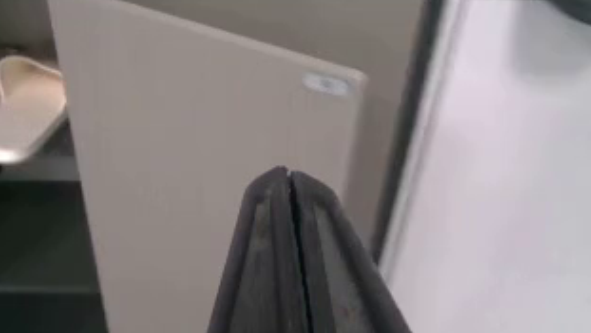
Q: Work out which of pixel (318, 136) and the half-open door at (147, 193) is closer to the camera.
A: Pixel (318, 136) is in front.
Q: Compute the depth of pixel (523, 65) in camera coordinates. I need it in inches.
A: Looks like 15.3 in.
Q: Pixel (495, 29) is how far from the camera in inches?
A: About 14.6 in.
